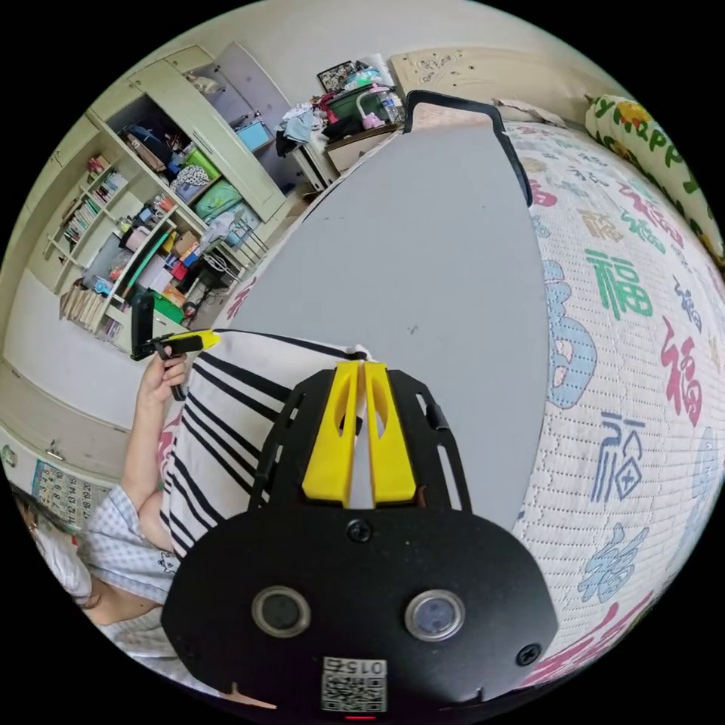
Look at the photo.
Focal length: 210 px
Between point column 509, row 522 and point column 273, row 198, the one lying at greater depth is point column 273, row 198.
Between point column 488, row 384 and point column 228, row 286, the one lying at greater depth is point column 228, row 286.
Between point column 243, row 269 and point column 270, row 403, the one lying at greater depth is point column 243, row 269.
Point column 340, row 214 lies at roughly 38 centimetres from the camera.
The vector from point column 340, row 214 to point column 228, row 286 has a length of 182 centimetres.
